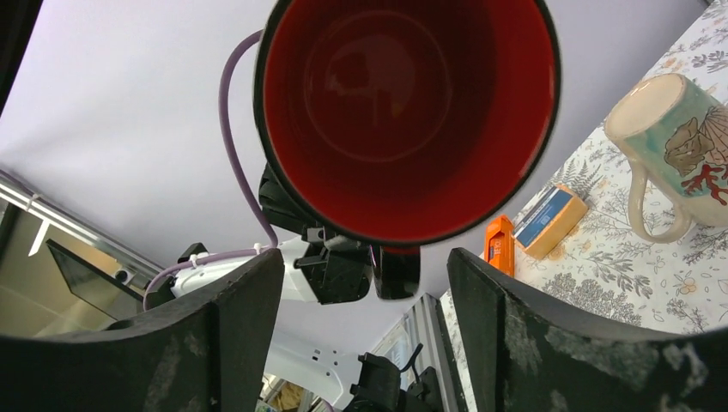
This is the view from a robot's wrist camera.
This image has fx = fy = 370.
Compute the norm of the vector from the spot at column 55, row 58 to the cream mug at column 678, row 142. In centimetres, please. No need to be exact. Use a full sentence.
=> The distance of the spot at column 55, row 58 from the cream mug at column 678, row 142 is about 96 centimetres.
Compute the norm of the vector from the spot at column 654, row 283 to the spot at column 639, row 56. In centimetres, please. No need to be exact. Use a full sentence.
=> The distance of the spot at column 654, row 283 from the spot at column 639, row 56 is about 46 centimetres.
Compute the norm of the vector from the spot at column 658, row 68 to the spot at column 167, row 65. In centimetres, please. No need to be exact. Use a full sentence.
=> The distance of the spot at column 658, row 68 from the spot at column 167, row 65 is about 84 centimetres.
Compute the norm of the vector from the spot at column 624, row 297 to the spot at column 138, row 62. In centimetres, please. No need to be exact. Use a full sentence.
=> The distance of the spot at column 624, row 297 from the spot at column 138, row 62 is about 85 centimetres.
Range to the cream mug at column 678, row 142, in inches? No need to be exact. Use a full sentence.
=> The distance from the camera to the cream mug at column 678, row 142 is 13 inches.
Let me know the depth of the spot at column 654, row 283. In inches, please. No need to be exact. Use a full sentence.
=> The distance from the camera to the spot at column 654, row 283 is 15 inches.
